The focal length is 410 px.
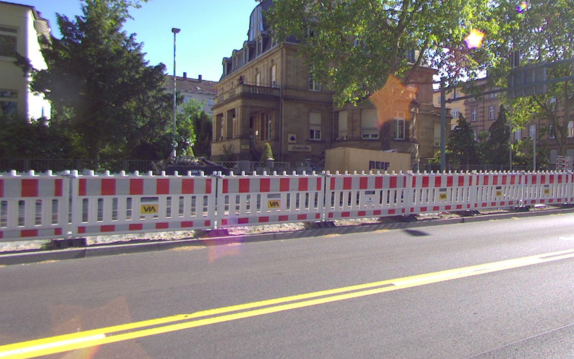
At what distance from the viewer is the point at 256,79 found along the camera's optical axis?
39.1 meters

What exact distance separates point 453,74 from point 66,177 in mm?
21050

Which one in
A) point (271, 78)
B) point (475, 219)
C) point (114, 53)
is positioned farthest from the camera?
point (271, 78)

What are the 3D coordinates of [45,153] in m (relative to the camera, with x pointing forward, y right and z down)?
(21.86, -12.00, -1.30)

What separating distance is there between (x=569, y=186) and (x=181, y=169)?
1589 centimetres

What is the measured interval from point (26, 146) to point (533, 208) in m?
22.0

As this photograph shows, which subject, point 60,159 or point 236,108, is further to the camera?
point 236,108

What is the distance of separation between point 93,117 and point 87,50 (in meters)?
4.19

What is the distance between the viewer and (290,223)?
10.4 meters

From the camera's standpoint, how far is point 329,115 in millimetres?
34823

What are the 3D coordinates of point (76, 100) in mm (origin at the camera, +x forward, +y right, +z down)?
(22314, -10829, -3976)

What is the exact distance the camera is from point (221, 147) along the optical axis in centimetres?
3368

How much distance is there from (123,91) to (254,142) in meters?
16.0

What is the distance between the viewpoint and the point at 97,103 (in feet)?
74.4

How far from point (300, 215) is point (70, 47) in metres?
19.9

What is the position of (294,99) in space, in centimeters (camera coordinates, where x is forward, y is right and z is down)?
(3344, 65, -632)

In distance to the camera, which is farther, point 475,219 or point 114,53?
point 114,53

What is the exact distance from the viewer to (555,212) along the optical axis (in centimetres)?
1106

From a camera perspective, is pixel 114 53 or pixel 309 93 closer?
pixel 114 53

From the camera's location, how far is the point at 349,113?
108 feet

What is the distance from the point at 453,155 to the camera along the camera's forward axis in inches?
1350

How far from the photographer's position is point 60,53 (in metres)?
23.6

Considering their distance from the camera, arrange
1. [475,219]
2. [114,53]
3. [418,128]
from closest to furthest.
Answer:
1. [475,219]
2. [114,53]
3. [418,128]
